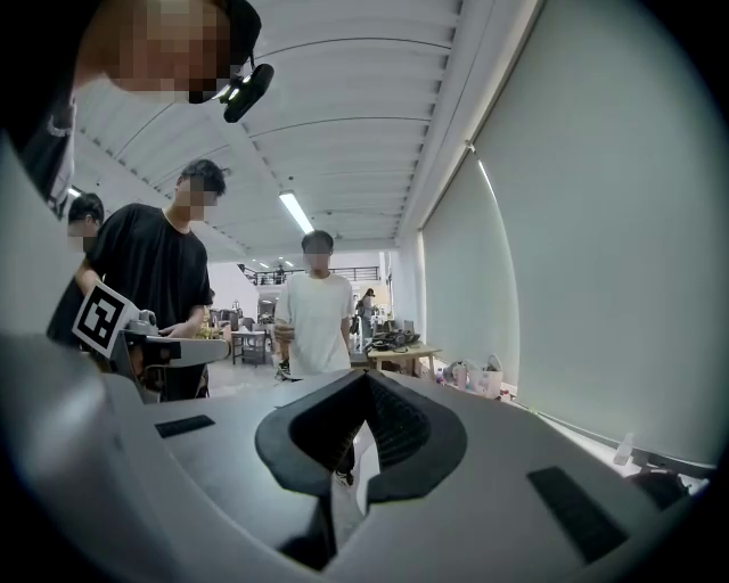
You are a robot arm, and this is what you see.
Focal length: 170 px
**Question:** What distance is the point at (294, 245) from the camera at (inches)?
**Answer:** 152.6 in

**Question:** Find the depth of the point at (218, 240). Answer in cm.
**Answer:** 308.4 cm

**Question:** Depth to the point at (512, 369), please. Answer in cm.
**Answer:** 94.2 cm

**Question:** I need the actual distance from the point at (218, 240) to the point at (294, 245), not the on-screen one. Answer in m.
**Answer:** 1.757 m

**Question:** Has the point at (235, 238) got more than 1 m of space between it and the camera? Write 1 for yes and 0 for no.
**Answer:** 1

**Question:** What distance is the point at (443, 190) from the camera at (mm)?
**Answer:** 1749 mm

